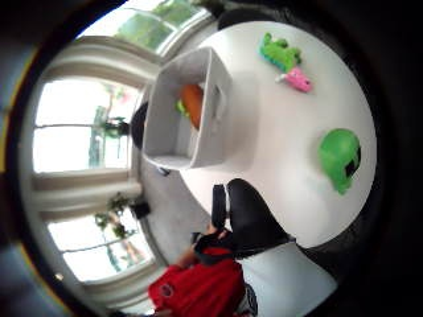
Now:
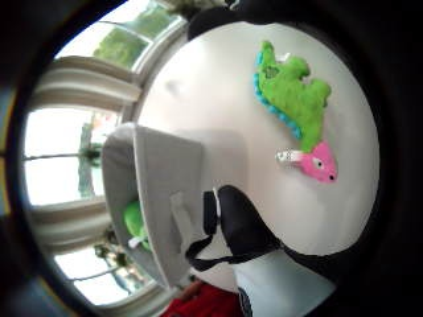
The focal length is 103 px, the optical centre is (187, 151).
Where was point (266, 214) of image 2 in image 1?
[277, 119]
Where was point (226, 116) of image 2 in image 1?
[243, 63]
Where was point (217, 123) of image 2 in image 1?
[238, 67]
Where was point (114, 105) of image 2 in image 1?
[136, 82]
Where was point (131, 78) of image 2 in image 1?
[155, 60]
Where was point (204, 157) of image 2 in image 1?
[229, 85]
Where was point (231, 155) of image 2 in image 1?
[247, 82]
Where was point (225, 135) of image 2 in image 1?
[243, 72]
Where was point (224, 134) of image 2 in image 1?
[242, 71]
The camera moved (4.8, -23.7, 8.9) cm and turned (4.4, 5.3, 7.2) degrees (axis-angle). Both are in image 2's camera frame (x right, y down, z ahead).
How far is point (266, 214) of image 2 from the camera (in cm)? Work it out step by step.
Match in image 1: (277, 119)
Lens distortion: too large to triangulate
Depth ≈ 16.0 cm
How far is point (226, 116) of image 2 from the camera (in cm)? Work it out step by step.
Match in image 1: (243, 63)
Lens distortion: too large to triangulate
Depth ≈ 21.1 cm
